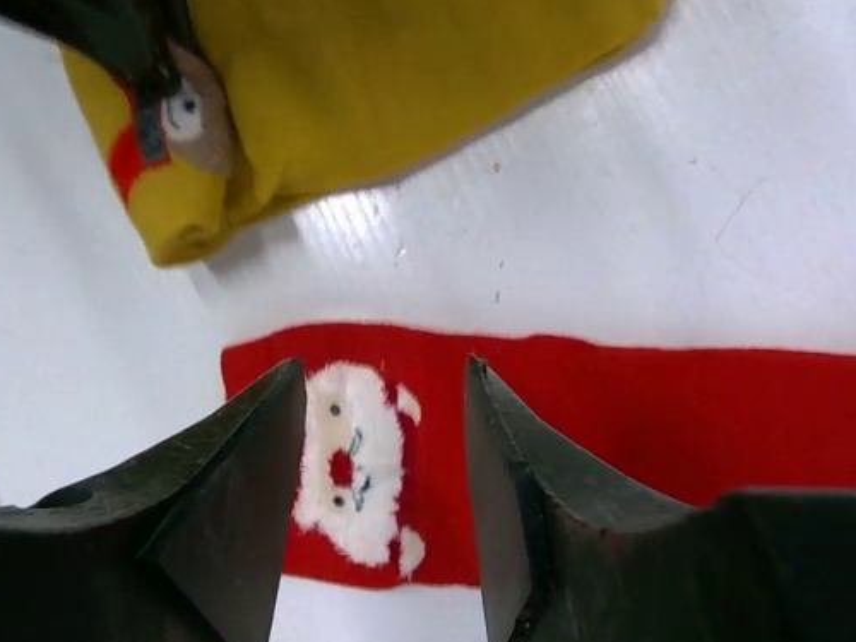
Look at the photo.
how far left or right do the fingers have to go to be in line with the yellow fabric near (370,41)
Measure in centimetres.
Answer:
left: 0.7
how far do I still have to push forward to be even with the yellow fabric near (370,41)
Measure in centimetres. Digits only.
Answer:
11.1
is the sock near (702,425) left of the jaws
True or false?
Answer:
false
What forward distance along the gripper's axis separates the fingertips from the sock near (702,425), in centimetres? Digits only.
Answer:
1.2
